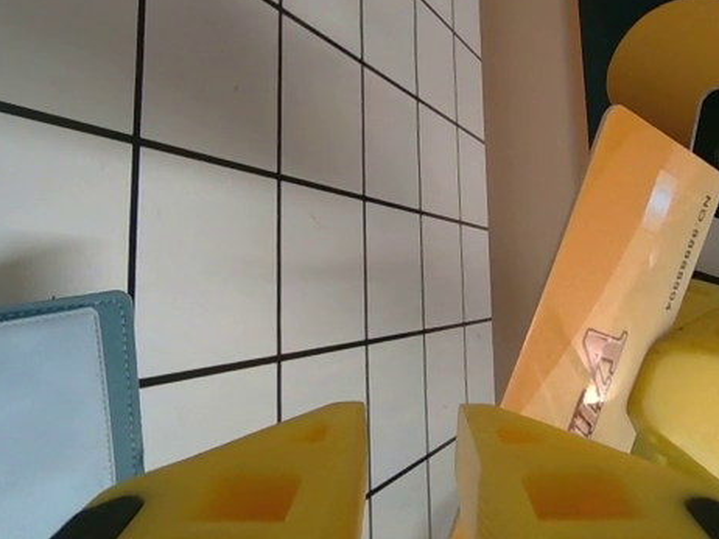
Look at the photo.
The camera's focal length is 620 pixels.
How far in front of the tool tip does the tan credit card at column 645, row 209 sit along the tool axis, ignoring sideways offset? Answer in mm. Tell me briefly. About 25 mm.
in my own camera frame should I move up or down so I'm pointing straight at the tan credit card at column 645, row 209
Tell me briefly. Up, as the camera sees it.
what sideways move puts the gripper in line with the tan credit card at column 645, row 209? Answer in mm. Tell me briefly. Maybe 39 mm right.
